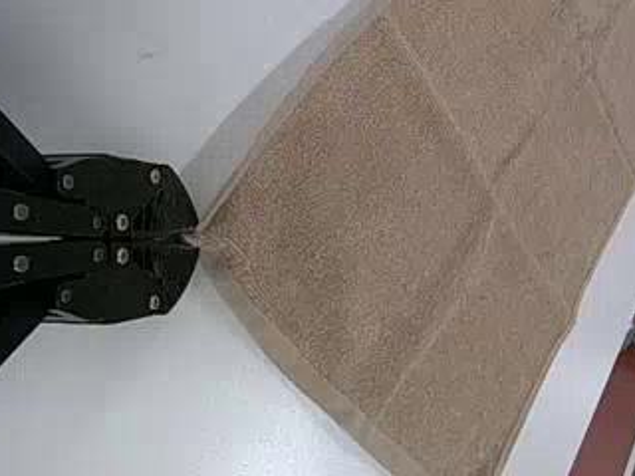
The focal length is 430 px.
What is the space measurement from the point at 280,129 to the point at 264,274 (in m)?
0.079

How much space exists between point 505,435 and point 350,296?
20.8 centimetres

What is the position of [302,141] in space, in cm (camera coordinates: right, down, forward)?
(-0.8, -5.4, 24.0)

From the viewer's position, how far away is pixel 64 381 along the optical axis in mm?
192

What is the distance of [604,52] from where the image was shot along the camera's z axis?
1.320ft

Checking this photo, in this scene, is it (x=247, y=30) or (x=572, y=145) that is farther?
(x=572, y=145)

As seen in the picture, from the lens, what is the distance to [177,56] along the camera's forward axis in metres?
0.209

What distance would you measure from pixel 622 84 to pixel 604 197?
0.398ft

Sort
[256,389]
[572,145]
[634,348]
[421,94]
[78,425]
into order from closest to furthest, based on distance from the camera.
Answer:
[78,425] → [256,389] → [421,94] → [572,145] → [634,348]

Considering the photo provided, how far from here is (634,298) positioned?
1.521 ft

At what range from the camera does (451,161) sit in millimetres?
300

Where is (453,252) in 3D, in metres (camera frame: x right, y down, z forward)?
(0.098, 0.011, 0.305)

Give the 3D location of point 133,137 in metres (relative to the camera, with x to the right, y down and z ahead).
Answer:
(-0.083, -0.046, 0.200)

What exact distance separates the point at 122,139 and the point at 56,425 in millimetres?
128

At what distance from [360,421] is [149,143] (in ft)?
0.664

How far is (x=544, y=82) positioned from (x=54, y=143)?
0.360 meters

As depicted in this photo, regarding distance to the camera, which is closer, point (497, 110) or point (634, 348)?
point (497, 110)

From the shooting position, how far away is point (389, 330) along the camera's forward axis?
0.279m

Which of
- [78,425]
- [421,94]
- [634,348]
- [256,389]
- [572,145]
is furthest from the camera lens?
[634,348]

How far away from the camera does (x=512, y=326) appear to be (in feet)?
1.140

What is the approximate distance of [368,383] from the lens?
272mm

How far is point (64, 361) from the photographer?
19.1 cm

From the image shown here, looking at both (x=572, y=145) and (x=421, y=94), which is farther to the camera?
(x=572, y=145)
